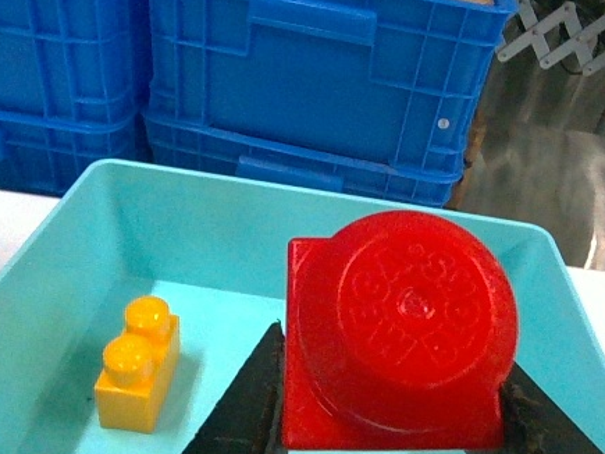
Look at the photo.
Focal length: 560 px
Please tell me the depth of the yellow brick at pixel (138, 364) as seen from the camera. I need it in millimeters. 300 millimeters
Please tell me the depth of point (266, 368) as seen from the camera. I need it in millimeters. 85 millimeters
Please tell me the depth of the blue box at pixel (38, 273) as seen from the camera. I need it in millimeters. 311 millimeters
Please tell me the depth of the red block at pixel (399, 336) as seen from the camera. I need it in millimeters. 69 millimeters
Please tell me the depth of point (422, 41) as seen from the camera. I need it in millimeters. 452 millimeters
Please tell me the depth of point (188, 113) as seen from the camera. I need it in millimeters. 532 millimeters
